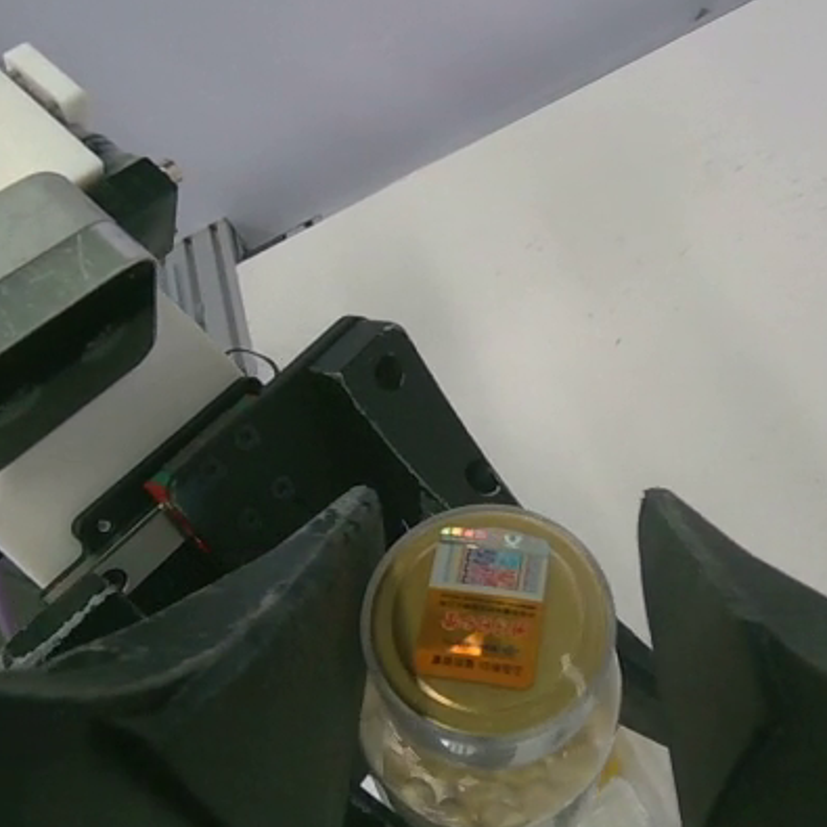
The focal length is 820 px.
The physical width of the round bottle cap comes out to 3.7cm.
From the lens, the round bottle cap is about 11.6cm away.
